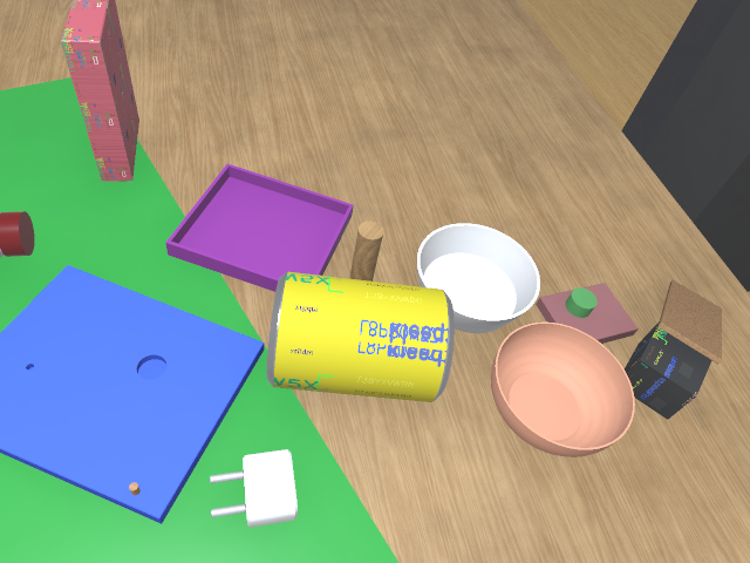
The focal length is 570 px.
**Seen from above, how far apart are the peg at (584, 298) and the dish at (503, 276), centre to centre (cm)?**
8.7

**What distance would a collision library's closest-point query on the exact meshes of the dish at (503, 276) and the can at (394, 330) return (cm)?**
0.9

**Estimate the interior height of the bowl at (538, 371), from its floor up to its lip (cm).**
3.6

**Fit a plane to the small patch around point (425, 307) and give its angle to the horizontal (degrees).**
3

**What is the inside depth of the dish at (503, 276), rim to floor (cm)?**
2.5

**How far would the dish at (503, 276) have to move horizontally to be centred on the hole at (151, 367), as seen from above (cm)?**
24.1

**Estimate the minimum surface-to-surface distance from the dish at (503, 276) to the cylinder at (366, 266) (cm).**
3.3

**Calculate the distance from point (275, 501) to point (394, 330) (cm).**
11.6

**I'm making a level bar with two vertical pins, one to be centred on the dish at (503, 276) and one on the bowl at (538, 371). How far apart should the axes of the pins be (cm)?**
10.6

